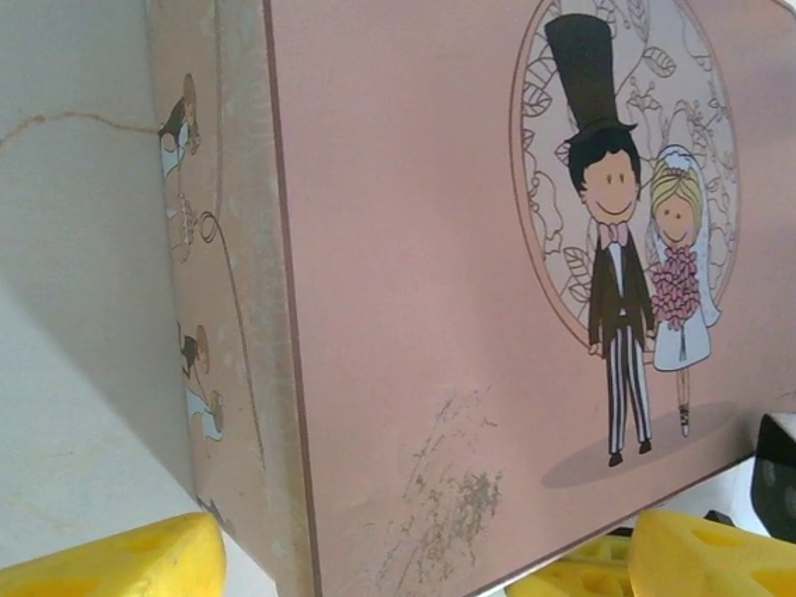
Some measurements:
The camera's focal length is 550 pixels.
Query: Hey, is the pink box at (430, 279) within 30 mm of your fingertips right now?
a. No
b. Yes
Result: a
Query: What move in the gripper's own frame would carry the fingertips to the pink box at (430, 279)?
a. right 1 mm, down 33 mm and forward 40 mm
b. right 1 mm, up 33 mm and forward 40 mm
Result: b
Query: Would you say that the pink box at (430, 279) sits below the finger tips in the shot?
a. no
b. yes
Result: a
